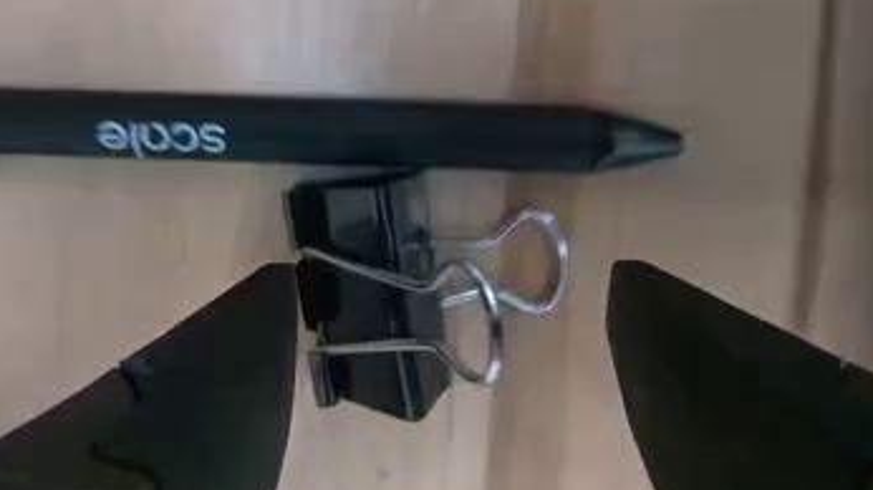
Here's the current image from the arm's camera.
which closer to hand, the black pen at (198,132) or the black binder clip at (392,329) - The black binder clip.
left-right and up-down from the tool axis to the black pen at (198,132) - 3.8 cm left, then 2.0 cm up.
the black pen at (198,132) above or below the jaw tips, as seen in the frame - Above.
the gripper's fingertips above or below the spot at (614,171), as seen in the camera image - Below.
